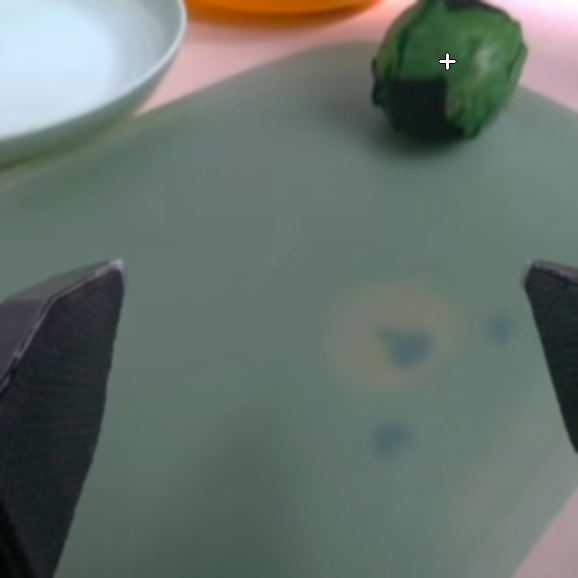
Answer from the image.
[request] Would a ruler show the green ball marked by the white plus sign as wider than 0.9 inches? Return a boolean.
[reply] true
